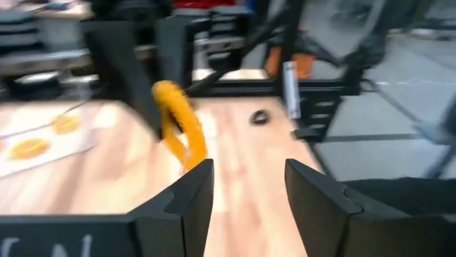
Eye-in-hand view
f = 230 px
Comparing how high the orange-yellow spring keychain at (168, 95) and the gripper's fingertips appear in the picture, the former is higher.
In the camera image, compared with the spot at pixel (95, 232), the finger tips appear higher.
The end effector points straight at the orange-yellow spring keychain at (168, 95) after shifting 4 centimetres to the left and 3 centimetres up.
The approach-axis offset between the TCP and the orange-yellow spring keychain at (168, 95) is 3 centimetres.
